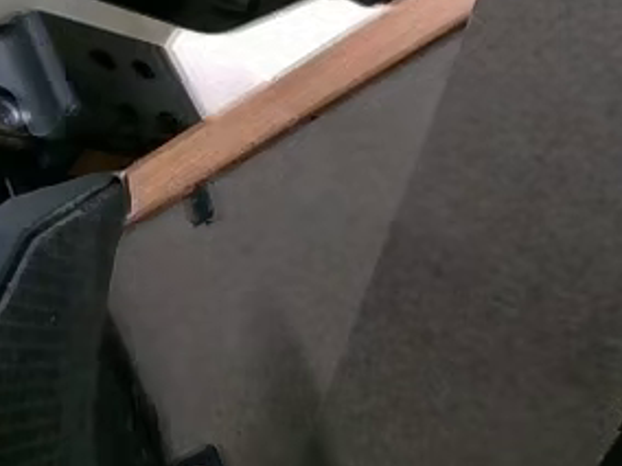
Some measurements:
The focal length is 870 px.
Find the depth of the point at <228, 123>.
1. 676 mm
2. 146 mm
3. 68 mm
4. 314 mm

2.

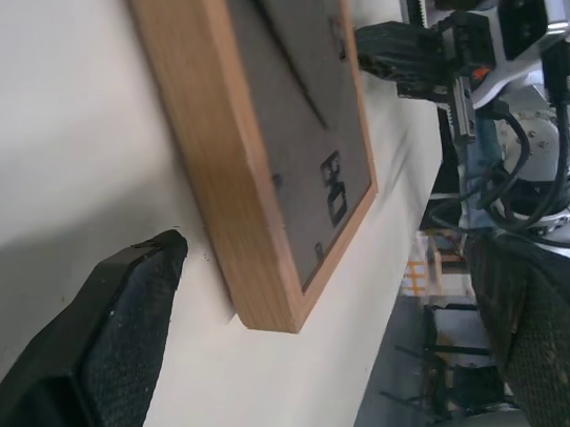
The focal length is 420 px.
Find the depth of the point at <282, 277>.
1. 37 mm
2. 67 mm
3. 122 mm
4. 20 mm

3.

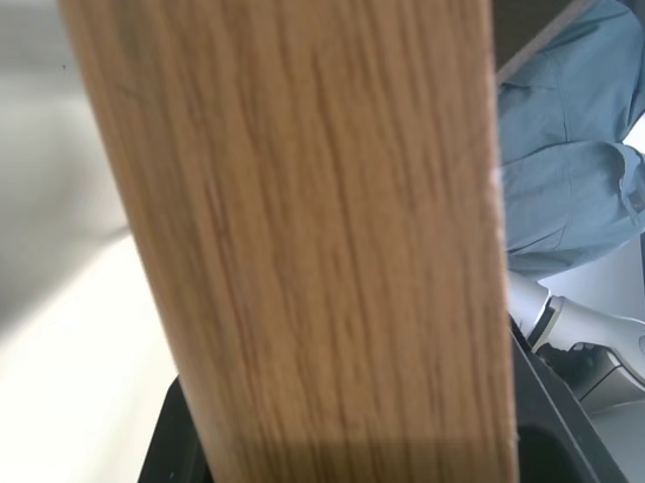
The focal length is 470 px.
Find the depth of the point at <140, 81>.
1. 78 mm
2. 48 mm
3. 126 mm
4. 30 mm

2.

